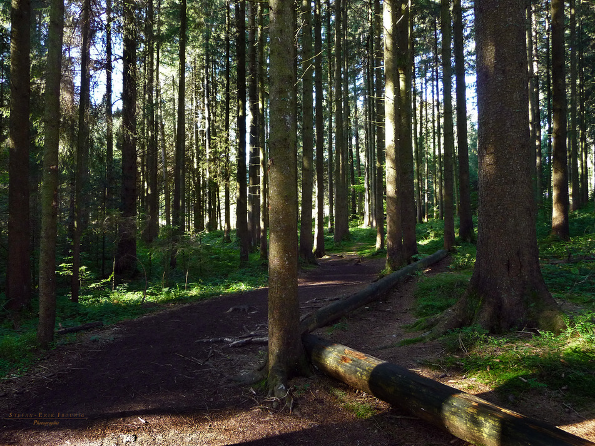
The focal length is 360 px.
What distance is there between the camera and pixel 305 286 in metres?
11.7

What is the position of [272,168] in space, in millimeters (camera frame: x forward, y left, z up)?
(4857, 342, 739)

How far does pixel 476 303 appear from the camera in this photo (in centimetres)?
536

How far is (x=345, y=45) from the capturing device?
22822 mm

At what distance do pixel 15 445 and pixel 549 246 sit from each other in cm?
1374

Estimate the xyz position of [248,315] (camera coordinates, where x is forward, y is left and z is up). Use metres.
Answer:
(8.67, 1.19, -2.26)

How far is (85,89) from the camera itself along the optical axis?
10061 millimetres

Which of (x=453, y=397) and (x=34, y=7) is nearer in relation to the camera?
(x=453, y=397)

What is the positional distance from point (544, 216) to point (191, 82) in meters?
25.9

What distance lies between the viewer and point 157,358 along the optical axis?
604 centimetres

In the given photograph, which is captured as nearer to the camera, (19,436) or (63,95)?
(19,436)

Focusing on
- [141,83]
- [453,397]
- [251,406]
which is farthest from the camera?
[141,83]

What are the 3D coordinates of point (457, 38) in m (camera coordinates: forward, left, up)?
(14.81, -6.57, 7.57)

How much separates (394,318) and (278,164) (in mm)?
4552

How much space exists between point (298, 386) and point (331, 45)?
24.0 m

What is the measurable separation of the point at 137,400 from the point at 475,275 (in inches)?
202

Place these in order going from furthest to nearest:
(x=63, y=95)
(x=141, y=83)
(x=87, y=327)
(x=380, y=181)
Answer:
(x=380, y=181) > (x=141, y=83) > (x=63, y=95) > (x=87, y=327)

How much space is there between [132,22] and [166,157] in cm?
1552

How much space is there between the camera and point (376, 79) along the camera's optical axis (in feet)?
75.3

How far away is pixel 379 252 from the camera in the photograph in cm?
1781

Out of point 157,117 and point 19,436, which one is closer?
point 19,436

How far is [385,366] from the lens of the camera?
4106 mm

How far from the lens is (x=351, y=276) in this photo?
12950 millimetres
